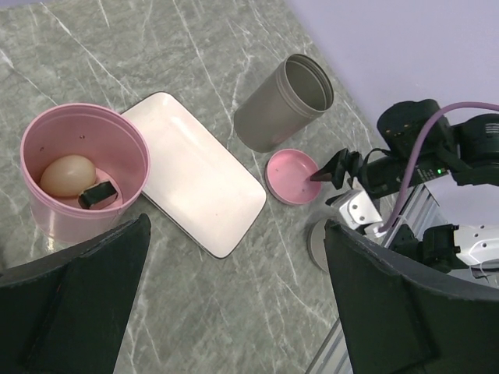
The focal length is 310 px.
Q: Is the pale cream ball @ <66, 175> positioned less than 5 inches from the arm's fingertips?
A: No
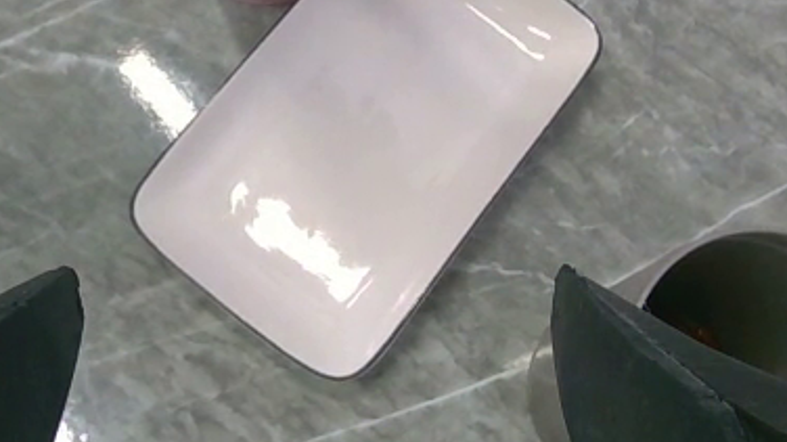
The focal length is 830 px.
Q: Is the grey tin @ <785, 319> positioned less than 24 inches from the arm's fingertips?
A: Yes
